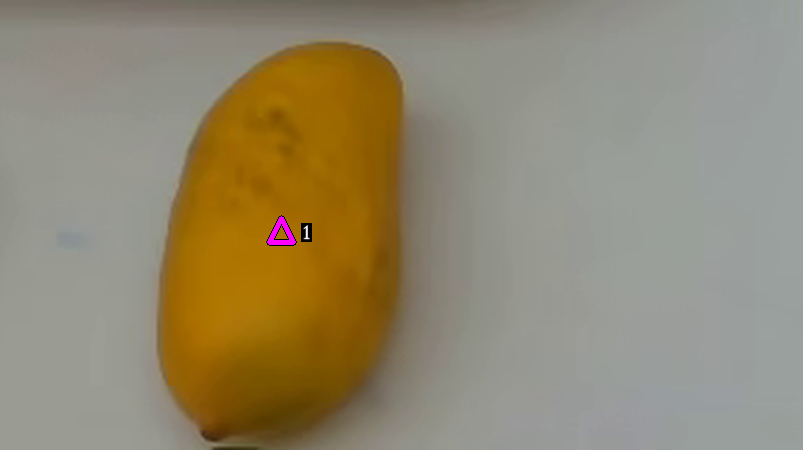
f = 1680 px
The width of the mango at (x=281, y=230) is 6 cm.
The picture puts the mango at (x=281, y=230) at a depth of 41 cm.
